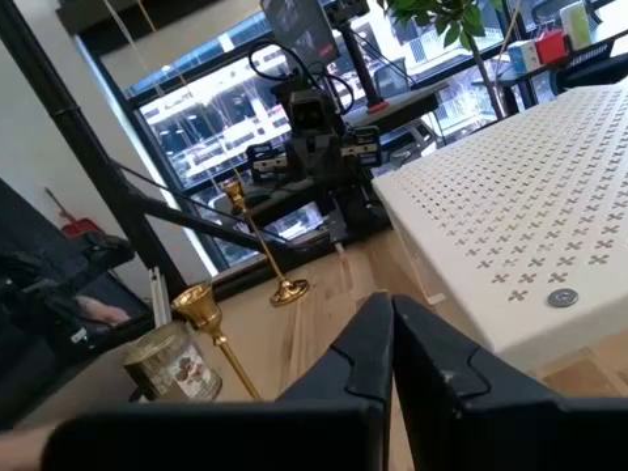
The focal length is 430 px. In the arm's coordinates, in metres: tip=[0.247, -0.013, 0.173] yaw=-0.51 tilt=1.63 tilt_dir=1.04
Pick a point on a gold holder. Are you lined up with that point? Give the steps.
Gold holder: pixel (195, 302)
Going straight down, the gripper lands at: (446, 414)
Error right in the picture ~ -0.155 m
Error up in the picture ~ 0.186 m
Picture right, in the arm's axes = (cos(yaw), sin(yaw)) = (cos(-0.51), sin(-0.51)) = (0.873, -0.488)
Picture up, in the arm's axes = (-sin(yaw), cos(yaw)) = (0.488, 0.873)
Move = error right * picture right + error up * picture up = -0.155 * (0.873, -0.488) + 0.186 * (0.488, 0.873) = (-0.045, 0.238) m
Goal = tip + move = (0.247, -0.013) + (-0.045, 0.238) = (0.202, 0.225) m
Length of the move = sqrt((-0.045)**2 + 0.238**2) = 0.242 m
Lined up (within 0.02 m)? 0.242 >= 0.02, so no
